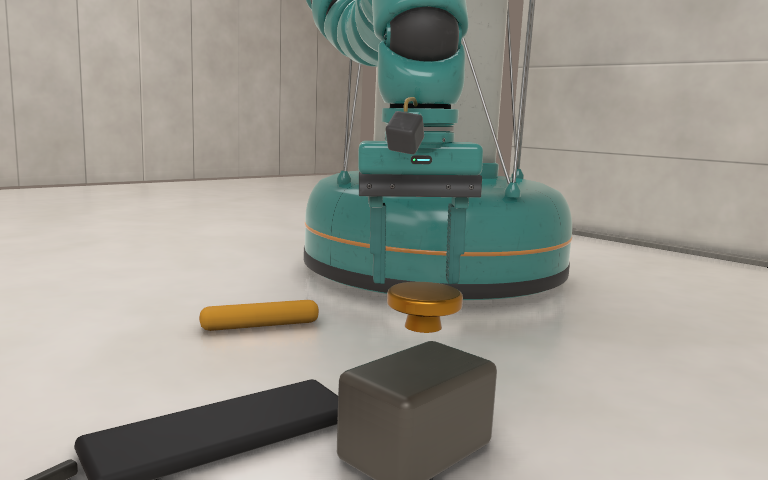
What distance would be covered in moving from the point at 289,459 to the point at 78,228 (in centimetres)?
129.4

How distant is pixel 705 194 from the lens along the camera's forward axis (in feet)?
5.320

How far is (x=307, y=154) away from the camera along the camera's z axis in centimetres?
341.4

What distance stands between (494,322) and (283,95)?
8.215 ft

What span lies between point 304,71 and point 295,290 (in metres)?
2.402

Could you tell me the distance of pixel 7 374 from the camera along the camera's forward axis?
73.4 cm

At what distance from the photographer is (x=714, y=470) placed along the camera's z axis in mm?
592

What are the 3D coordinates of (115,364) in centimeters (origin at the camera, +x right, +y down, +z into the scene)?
(-33.9, 15.7, 77.6)

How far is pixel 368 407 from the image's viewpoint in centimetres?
53.7

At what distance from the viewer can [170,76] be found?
9.091 ft

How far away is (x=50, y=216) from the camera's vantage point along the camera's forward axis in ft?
5.852

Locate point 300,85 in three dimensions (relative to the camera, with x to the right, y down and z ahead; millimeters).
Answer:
(-449, -831, 3302)

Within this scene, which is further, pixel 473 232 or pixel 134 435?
pixel 473 232

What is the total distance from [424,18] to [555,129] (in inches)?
58.04

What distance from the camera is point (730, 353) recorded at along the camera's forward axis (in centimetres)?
91.0

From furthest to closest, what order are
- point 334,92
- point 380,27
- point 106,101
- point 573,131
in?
point 334,92
point 106,101
point 573,131
point 380,27

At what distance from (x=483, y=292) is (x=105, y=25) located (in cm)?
221.4

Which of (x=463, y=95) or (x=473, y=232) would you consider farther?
(x=463, y=95)

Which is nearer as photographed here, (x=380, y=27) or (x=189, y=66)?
(x=380, y=27)

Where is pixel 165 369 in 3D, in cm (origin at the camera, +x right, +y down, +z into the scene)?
(-27.3, 16.2, 76.7)

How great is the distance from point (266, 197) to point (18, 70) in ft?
3.442

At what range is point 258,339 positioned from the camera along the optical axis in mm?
883

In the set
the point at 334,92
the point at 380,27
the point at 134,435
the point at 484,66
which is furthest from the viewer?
the point at 334,92
